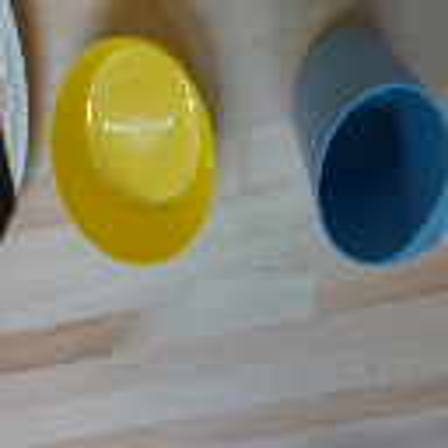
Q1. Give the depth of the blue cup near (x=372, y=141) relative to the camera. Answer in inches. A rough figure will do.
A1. 14 in.

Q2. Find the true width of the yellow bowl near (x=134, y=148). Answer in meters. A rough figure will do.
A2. 0.12 m.

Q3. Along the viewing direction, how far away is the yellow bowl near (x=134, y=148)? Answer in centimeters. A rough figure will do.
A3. 35 cm.

